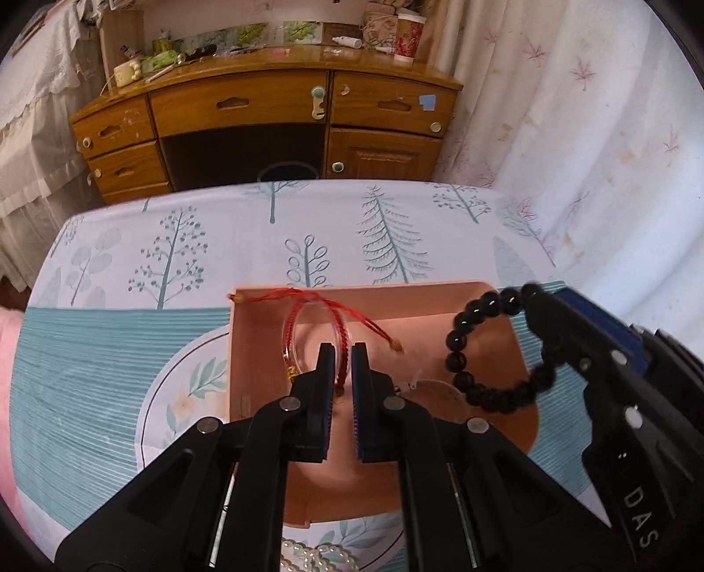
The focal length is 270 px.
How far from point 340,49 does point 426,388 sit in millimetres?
1043

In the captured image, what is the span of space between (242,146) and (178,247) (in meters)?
0.567

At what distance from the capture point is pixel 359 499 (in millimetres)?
124

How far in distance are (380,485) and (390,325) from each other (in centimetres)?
11.7

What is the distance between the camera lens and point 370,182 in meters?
0.307

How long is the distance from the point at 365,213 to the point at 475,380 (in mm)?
190

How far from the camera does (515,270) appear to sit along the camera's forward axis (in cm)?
25.3

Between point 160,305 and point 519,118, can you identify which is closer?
point 160,305

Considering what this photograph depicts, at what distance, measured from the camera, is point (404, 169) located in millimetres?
779

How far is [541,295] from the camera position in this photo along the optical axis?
92 mm

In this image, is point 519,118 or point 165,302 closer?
point 165,302

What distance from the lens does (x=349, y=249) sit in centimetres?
24.3

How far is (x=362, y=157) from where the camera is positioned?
73.5 cm

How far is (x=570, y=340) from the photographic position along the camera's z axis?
73 mm

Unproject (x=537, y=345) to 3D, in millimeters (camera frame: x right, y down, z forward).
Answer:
(180, 64, 201)

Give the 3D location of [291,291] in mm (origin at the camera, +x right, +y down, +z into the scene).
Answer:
(-32, 8, 157)

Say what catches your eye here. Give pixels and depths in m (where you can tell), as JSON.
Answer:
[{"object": "red cord bracelet", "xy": [342, 345]}, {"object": "patterned tablecloth", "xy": [110, 352]}, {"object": "pink tray", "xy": [440, 299], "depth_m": 0.188}]

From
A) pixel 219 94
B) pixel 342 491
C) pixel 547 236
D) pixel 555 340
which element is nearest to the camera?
pixel 555 340
